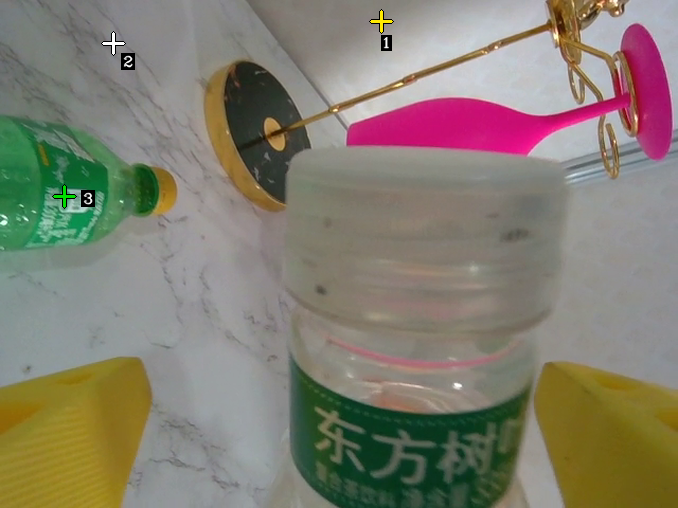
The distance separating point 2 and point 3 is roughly 6.9 inches.
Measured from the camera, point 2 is 11.7 inches away.
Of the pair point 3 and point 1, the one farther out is point 1.
